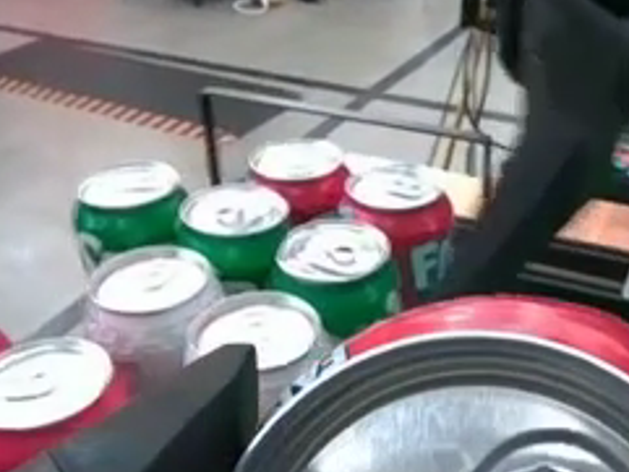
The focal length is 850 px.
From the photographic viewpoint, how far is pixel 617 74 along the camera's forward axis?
0.170 m

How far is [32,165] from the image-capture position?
2827mm

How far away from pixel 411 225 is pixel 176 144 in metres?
2.521

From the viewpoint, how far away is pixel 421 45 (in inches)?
139.53

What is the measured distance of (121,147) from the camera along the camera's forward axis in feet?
9.517

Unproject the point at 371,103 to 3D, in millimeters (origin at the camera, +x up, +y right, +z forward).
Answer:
(485, 216, 3074)

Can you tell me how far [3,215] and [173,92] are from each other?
0.936 meters

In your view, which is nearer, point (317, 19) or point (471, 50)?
point (471, 50)

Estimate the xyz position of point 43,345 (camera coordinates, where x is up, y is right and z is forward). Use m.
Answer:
(-0.045, -0.110, 0.364)

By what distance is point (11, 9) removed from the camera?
13.812 ft

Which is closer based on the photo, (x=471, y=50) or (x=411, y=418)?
(x=411, y=418)

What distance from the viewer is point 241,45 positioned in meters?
3.638

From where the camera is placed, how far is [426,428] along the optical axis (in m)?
0.083

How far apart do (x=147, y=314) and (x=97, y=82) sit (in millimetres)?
3183

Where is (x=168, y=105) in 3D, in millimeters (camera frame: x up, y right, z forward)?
(479, -523, 3181)

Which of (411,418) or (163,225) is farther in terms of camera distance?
(163,225)

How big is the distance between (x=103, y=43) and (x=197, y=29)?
15.91 inches

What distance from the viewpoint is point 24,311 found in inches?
84.80

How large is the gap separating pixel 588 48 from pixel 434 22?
3.772m

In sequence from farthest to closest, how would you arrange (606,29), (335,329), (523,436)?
(335,329) > (606,29) > (523,436)

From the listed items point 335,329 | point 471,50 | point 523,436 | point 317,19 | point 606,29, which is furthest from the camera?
point 317,19

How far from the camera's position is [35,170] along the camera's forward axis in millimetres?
2790

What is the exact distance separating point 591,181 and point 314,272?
0.744 feet
